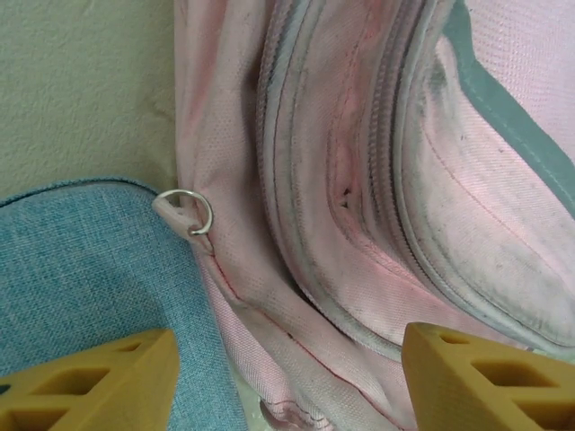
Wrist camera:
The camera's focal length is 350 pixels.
- distance from camera to the blue pouch located at (x=81, y=269): 0.092 metres
- distance from camera to point (x=140, y=289): 0.098 metres
- distance from camera to point (x=122, y=395): 0.067 metres
- distance from camera to point (x=216, y=269): 0.095 metres
